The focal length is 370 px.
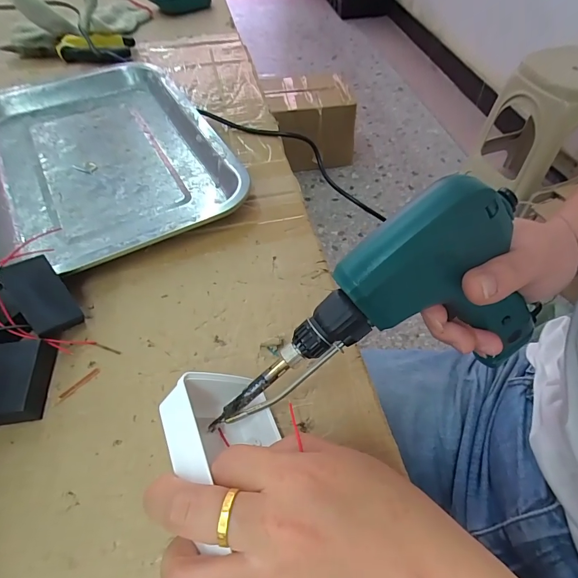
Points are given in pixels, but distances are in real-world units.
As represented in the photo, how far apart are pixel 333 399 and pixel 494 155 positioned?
6.210ft

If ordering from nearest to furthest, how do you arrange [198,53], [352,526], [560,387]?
[352,526]
[560,387]
[198,53]

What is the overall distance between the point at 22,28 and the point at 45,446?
0.60 metres

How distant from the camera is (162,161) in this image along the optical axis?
1.262ft

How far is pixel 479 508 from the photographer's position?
289 mm

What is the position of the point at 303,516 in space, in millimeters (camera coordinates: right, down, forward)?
(5, 83, 125)

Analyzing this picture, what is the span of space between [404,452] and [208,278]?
0.26 meters

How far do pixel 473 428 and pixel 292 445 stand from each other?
24.6 centimetres

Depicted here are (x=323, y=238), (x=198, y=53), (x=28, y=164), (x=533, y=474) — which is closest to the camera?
(x=533, y=474)

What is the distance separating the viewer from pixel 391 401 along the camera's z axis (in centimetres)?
38.0

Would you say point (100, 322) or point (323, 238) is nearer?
point (100, 322)

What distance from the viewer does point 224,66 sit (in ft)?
1.73

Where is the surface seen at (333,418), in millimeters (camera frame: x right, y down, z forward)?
(28, 78, 214)

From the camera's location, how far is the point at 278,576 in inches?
4.68

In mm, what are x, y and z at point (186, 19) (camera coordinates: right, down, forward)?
(-154, -410, 638)

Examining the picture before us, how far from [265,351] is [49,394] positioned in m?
0.14

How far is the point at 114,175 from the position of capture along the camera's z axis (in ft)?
1.23

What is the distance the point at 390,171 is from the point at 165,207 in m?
1.61

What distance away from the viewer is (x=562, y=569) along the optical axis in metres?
0.22

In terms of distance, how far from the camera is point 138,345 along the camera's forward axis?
0.843 ft

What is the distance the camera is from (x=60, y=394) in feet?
0.78

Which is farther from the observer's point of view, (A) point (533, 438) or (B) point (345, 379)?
(A) point (533, 438)

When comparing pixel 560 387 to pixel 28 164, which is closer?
pixel 560 387
